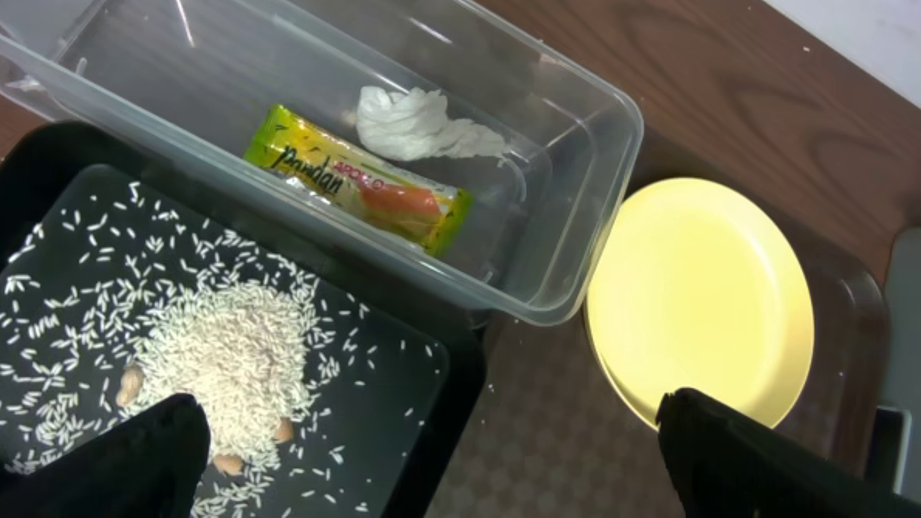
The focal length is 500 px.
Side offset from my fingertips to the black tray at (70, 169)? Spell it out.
eight inches left

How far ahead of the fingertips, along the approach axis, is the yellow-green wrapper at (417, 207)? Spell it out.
nine inches

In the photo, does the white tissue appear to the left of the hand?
yes

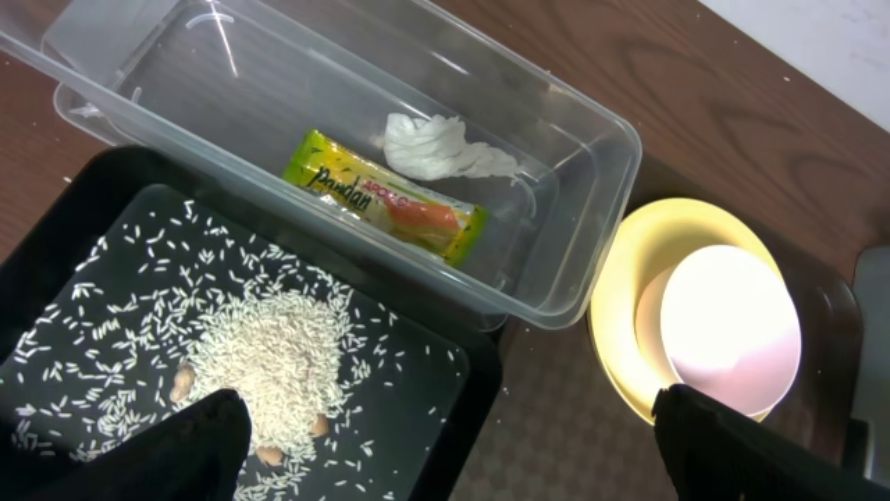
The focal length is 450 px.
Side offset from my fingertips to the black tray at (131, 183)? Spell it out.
eight inches left

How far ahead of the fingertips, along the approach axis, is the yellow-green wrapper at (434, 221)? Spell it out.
nine inches

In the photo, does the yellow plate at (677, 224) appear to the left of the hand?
no

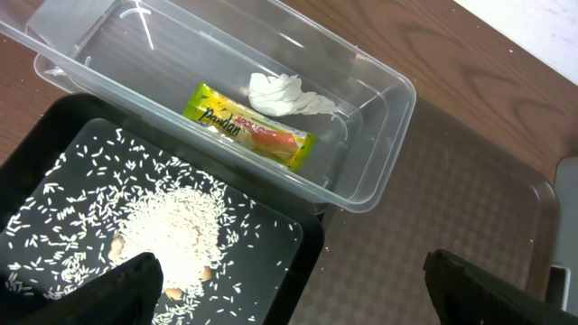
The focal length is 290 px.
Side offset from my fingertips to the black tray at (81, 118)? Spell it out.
eight inches left

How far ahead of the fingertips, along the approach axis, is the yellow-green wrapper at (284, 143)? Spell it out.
nine inches

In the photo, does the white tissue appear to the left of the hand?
yes

